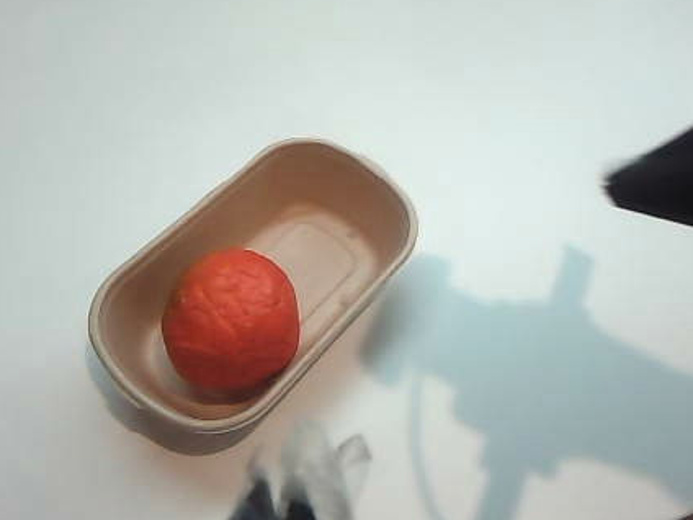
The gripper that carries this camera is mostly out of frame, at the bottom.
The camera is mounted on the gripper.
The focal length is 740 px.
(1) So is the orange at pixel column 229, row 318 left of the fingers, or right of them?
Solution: left
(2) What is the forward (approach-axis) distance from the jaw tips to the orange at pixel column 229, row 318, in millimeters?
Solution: 228 millimeters
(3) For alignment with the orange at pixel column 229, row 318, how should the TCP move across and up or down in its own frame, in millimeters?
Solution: 51 millimeters left, 142 millimeters down
